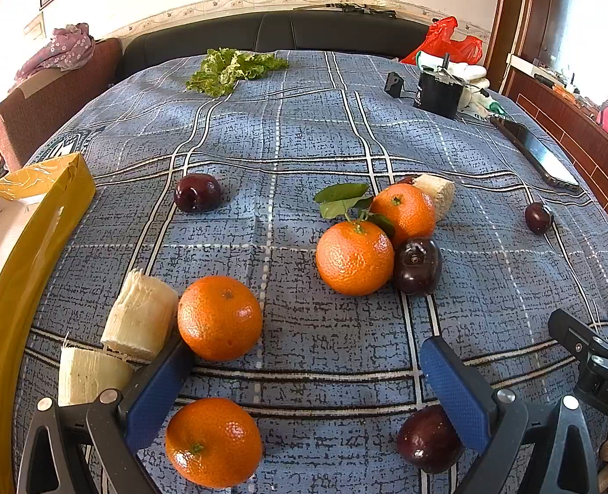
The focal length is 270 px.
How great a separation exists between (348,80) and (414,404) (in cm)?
39.7

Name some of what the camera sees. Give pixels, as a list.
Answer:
- yellow box [8, 245]

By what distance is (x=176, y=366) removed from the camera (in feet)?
0.279

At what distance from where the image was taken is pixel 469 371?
0.233 feet

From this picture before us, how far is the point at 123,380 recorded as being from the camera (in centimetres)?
8.2

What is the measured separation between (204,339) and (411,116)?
256mm

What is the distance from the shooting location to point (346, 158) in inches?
7.53

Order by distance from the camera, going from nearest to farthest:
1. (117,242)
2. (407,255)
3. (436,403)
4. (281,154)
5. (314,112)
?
(436,403) → (407,255) → (117,242) → (281,154) → (314,112)

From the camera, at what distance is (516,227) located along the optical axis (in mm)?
158

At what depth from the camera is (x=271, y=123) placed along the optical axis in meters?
0.218

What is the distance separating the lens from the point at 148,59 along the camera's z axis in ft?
3.294

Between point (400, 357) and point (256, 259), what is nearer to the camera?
point (400, 357)

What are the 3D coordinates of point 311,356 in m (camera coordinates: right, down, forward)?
(0.003, 0.046, 0.106)

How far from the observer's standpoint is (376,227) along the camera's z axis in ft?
0.387

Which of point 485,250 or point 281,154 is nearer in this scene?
point 485,250

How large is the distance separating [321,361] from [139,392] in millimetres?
72

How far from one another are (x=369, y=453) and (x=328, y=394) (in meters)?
0.031

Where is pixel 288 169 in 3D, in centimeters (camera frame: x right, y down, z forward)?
(-1.1, -5.4, 18.4)
